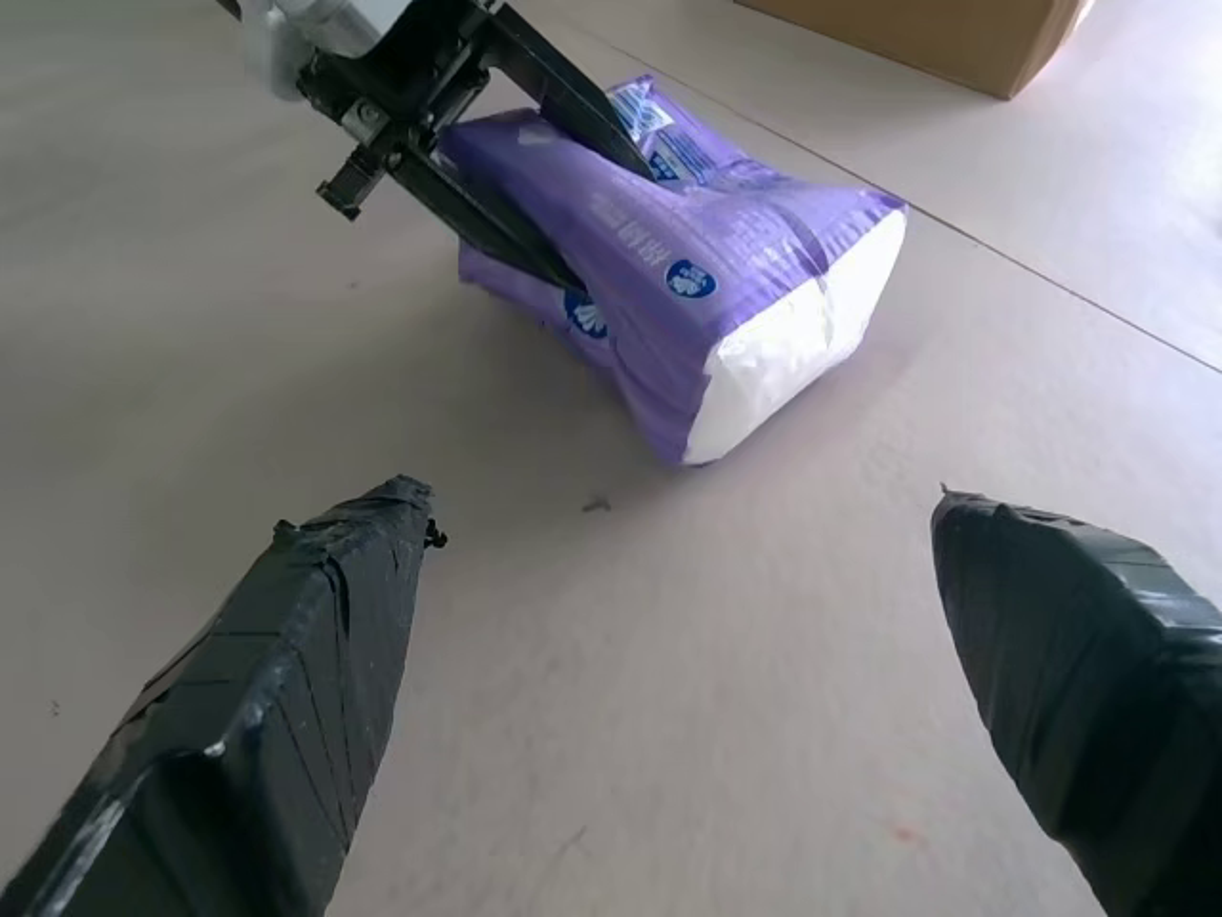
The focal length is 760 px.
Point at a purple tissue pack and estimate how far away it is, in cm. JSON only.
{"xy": [736, 276], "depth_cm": 19.0}
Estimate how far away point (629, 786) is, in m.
0.171
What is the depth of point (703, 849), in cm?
16.4
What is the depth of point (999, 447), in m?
0.229
